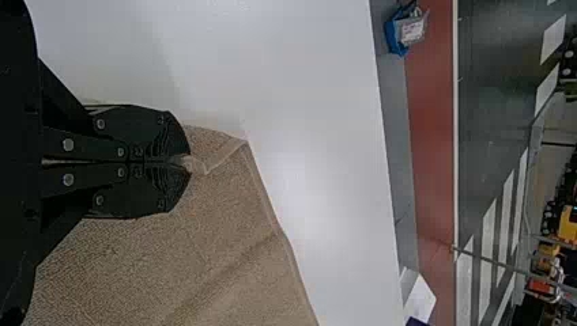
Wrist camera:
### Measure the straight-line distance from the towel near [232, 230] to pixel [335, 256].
7.2 inches

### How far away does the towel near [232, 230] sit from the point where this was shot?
11.0 inches

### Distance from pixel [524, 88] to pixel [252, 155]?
222.9 inches

